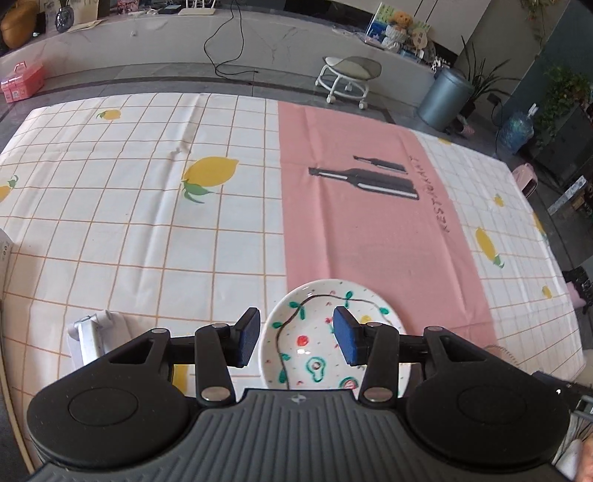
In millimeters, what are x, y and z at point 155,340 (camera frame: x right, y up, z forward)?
(-47, -30, 79)

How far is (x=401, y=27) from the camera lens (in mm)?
1219

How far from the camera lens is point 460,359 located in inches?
2.77

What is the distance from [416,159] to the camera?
17.99 inches

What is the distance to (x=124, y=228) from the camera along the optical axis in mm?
249

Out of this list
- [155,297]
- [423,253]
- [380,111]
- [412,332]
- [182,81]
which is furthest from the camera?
[380,111]

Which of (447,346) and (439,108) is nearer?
(447,346)

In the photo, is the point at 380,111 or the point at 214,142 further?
the point at 380,111

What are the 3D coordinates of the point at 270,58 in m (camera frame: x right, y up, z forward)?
(-0.153, 1.057, 1.279)

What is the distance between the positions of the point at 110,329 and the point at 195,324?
0.080 metres

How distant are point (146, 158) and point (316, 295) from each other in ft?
0.873

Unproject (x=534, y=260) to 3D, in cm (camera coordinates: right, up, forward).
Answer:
(51.0, -2.6, 43.2)

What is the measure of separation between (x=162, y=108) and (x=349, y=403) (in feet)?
1.509

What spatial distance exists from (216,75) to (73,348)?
1441mm

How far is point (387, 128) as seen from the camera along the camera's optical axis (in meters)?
0.489

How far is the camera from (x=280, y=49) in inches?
48.70

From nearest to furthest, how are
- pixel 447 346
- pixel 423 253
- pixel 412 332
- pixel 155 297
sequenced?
pixel 447 346
pixel 155 297
pixel 412 332
pixel 423 253

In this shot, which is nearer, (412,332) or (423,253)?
(412,332)

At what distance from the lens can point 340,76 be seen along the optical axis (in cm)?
118.3

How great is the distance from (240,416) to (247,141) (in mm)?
363

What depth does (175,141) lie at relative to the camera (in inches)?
12.90

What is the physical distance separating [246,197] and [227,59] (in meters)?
1.403

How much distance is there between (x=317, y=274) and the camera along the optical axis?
0.282m
